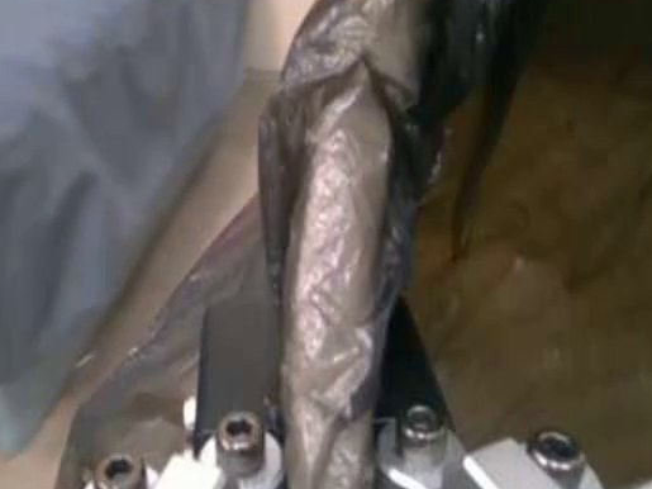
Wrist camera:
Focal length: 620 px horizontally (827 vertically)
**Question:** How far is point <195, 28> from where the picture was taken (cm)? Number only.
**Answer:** 77.8

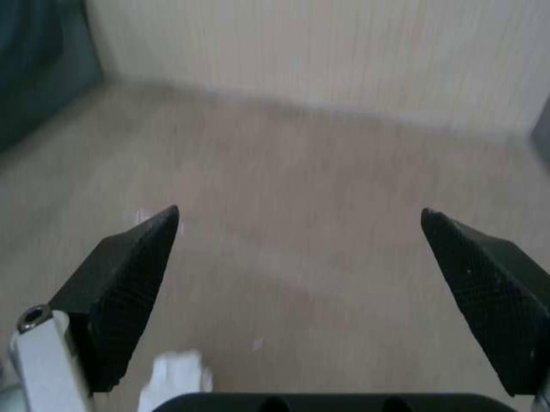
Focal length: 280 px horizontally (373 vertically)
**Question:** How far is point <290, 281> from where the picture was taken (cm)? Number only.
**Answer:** 40.9

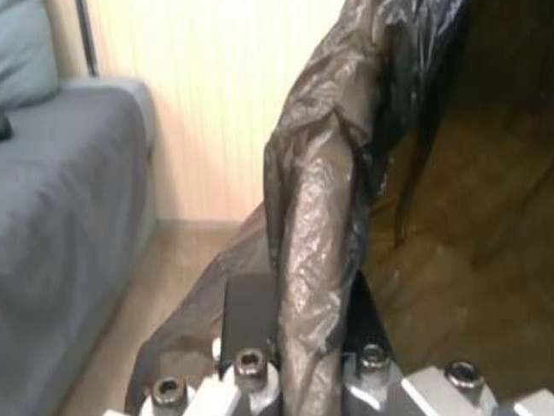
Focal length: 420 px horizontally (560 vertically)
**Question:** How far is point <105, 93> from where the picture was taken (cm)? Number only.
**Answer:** 84.0

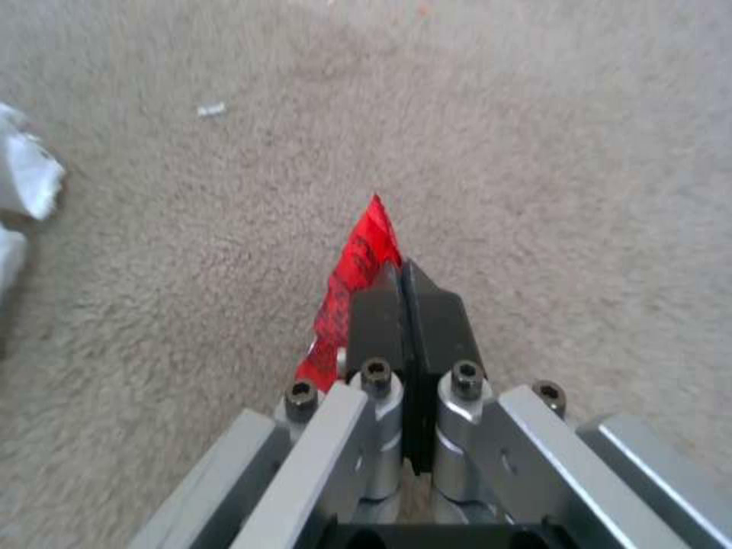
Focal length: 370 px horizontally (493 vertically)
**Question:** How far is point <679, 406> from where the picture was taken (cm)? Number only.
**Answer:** 14.7

